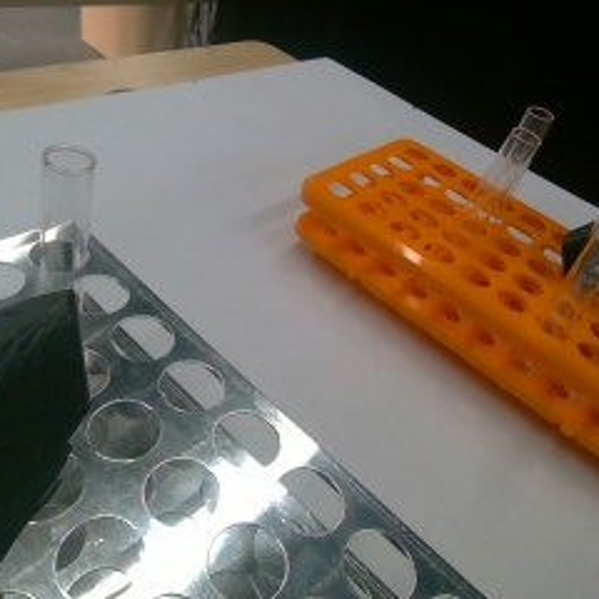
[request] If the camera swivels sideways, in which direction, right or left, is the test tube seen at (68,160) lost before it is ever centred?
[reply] right
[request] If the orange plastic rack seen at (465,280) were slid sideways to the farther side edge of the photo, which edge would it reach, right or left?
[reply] left
